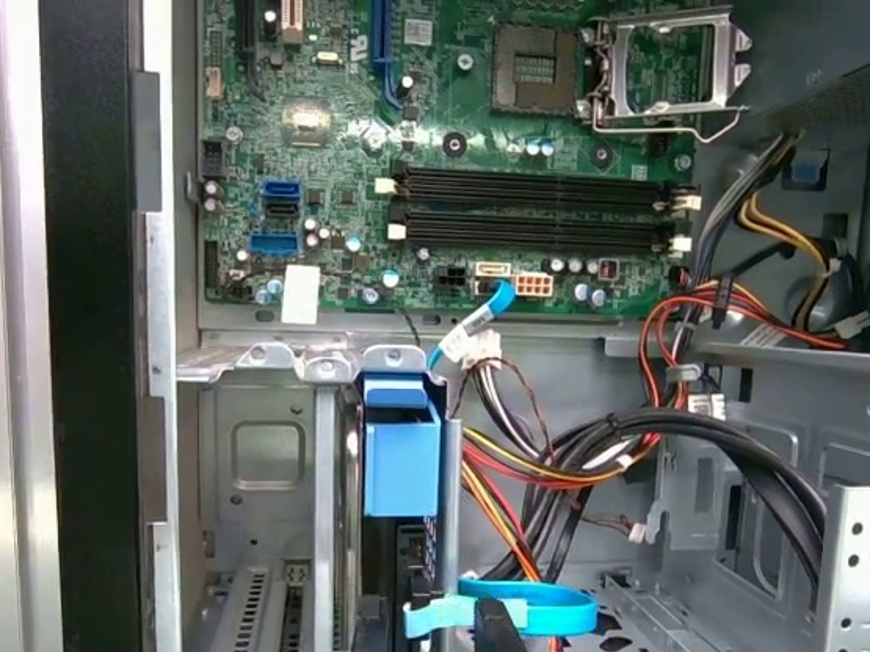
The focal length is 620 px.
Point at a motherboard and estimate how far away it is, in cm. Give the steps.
Pixel: (405, 148)
Edges: (200, 155), (692, 159)
Apparent span = sqrt((692 - 200)^2 + (159 - 155)^2) = 492 px
Real span: about 24.5 cm
Depth = focal length * real span / apparent span = 620 * 24.5 / 492 = 30.9 cm
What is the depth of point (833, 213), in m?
0.342
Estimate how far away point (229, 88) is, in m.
0.289
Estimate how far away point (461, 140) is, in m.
0.303
